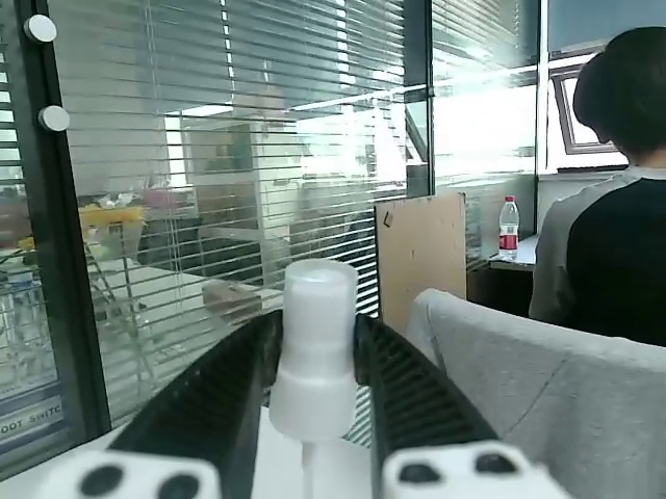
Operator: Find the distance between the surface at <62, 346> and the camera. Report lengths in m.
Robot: About 0.616 m
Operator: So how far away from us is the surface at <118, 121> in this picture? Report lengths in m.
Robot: About 0.638 m
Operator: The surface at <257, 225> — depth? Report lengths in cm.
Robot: About 82.7 cm
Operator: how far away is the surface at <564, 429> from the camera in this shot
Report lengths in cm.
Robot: About 41.7 cm
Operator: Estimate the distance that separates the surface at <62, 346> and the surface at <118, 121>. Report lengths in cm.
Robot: About 30.6 cm
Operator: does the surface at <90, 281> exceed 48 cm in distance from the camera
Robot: Yes
